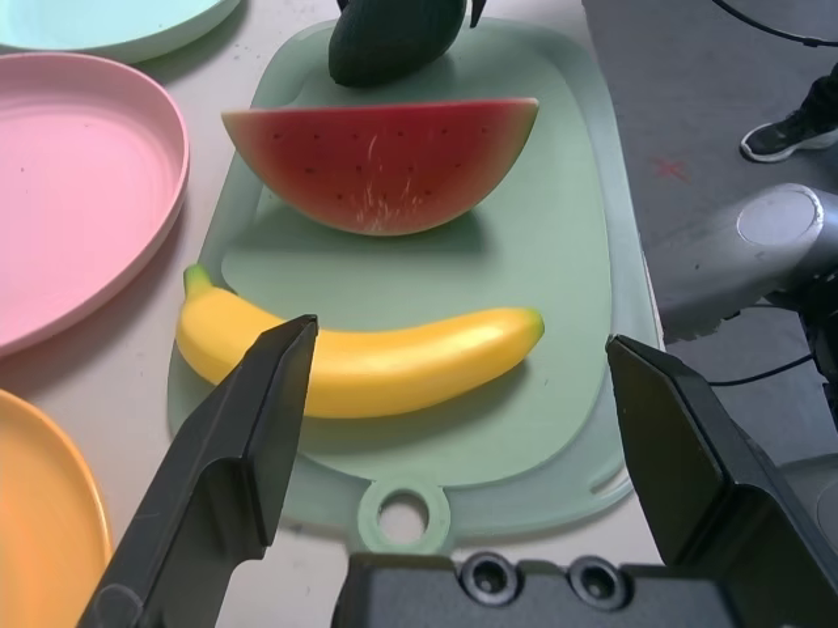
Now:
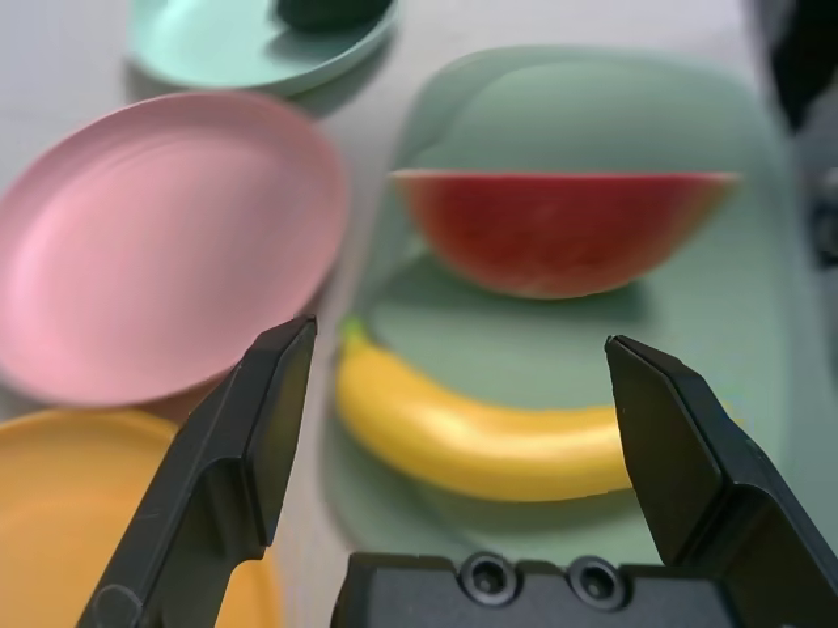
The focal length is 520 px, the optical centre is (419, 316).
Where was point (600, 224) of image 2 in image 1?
[425, 152]
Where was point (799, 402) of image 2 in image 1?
[617, 307]
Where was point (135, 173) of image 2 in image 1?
out of view
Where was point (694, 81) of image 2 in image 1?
[526, 43]
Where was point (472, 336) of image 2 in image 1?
[322, 277]
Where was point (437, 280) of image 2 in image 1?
[288, 229]
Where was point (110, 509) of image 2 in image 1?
out of view
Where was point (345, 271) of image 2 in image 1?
[195, 228]
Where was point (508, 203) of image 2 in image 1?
[336, 136]
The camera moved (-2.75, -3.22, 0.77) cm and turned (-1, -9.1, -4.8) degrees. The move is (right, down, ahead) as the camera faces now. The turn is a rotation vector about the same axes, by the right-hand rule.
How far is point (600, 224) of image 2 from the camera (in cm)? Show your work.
Match in image 1: (425, 152)
Lens distortion: small
With the camera's turn undone = (425, 152) rotated by (1, 9.1, 4.8) degrees = (523, 144)
Shift in y = 144 - 224 = -80 px
Pixels from centre = 144 - 316 = -172 px
Depth = (focal length · move down - pixels from centre · move ahead) / shift = (520 · (-3.22) - (-172) · 0.77) / (-80) = (-1674.4 - (-132.44)) / (-80) = -1541.96 / (-80) = 19.3 cm
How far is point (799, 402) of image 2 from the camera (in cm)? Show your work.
Match in image 1: (617, 307)
Lens distortion: small
With the camera's turn undone = (617, 307) rotated by (1, 9.1, 4.8) degrees = (719, 318)
Shift in y = 318 - 402 = -84 px
Pixels from centre = 318 - 316 = 2 px
Depth = (focal length · move down - pixels from centre · move ahead) / shift = (520 · (-3.22) - 2 · 0.77) / (-84) = (-1674.4 - 1.54) / (-84) = -1675.94 / (-84) = 20.0 cm
